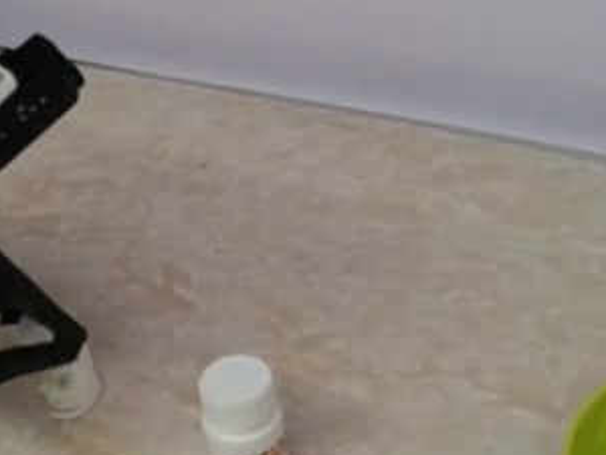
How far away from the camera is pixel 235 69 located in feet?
2.570

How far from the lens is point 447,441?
436 mm

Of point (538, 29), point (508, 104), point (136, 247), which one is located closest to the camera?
point (136, 247)

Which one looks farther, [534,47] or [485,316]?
[534,47]

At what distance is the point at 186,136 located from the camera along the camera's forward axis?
69.4cm

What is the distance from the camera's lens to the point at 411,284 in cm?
53.3

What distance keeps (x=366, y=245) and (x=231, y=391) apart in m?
0.191

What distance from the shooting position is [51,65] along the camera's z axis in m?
0.381

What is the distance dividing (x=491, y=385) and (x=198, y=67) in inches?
16.76

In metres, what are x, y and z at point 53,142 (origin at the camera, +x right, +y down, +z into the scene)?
(-0.174, -0.060, 0.709)

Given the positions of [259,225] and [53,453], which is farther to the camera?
[259,225]

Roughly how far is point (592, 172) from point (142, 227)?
269 millimetres

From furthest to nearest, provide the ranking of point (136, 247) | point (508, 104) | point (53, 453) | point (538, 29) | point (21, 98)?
point (508, 104) → point (538, 29) → point (136, 247) → point (53, 453) → point (21, 98)

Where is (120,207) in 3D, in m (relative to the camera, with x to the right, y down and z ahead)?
(-0.112, -0.013, 0.624)

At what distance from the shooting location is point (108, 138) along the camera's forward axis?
703 millimetres

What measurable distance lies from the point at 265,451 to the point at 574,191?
0.278 meters

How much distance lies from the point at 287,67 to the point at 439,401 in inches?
14.29

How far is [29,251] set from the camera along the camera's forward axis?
0.594m

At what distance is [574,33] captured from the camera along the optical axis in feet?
2.037

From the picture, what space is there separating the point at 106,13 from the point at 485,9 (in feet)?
1.086

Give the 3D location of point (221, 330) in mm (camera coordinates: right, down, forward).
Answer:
(-41, 52, 516)

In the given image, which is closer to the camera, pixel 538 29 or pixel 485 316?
pixel 485 316

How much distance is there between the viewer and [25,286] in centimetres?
39.2
